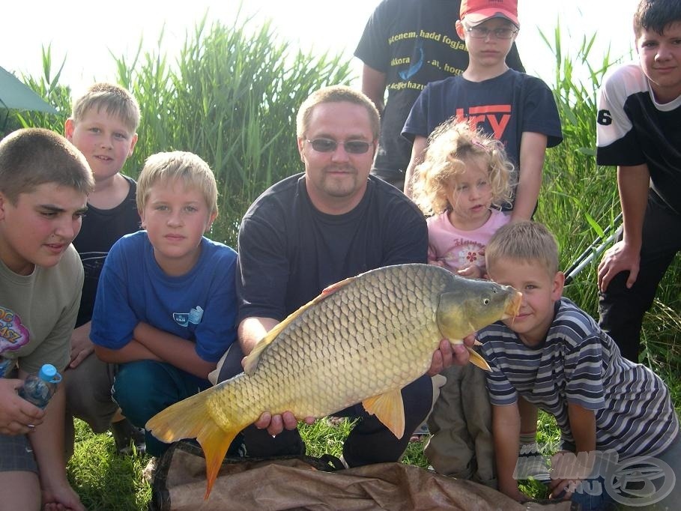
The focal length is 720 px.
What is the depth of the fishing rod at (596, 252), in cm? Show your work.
Edge pixels: (622, 222), (564, 284)
True span ≈ 40.9 cm
Span in the image = √((622 − 564)² + (284 − 222)²) = 85 px
Depth = focal length × true span ÷ span in the image = 720 × 40.9 ÷ 85 = 346.4 cm
